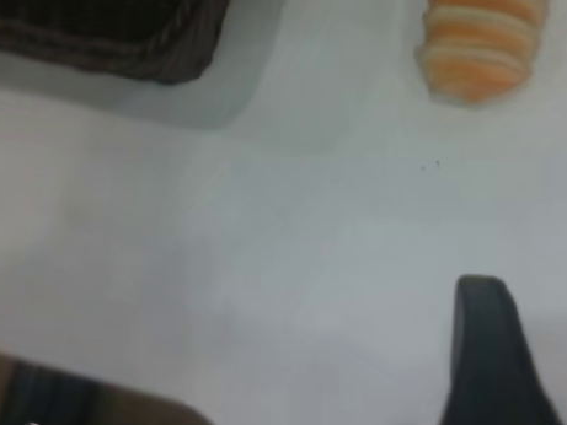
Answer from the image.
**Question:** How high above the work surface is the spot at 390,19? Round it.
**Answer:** Around 0 inches.

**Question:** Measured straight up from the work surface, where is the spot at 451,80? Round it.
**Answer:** Around 1 inch.

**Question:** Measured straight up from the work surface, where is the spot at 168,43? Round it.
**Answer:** Around 4 inches.

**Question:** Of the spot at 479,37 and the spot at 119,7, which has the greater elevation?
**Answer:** The spot at 479,37.

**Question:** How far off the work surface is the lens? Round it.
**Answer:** Around 16 inches.

